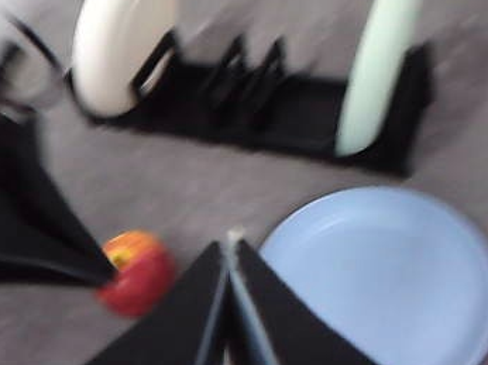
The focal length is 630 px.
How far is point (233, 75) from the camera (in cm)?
72.1
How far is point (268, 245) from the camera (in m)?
0.582
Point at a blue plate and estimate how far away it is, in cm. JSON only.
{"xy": [394, 268], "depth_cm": 55.2}
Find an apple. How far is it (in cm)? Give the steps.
Pixel: (145, 269)
Edges: (132, 315), (143, 231)
Size in pixels = √((143 − 132)² + (315 − 231)²) = 85 px
Actual size ≈ 7.3 cm
Distance from the camera = focal length × actual size / size in pixels = 630 × 7.3 / 85 = 54.1 cm
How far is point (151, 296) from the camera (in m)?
0.557
